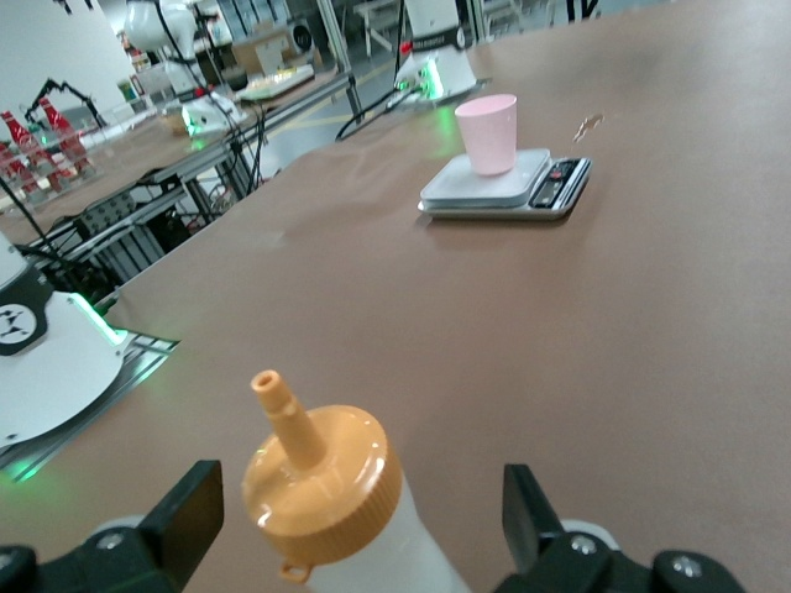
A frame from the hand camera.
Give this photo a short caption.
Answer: Robot workbench with bottle, cup and scale
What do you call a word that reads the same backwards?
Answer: A palindrome
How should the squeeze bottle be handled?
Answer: Grip it gently and keep it upright so nothing squirts out of the nozzle.
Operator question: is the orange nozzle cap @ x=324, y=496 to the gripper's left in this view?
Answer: yes
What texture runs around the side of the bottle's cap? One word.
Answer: Ridged
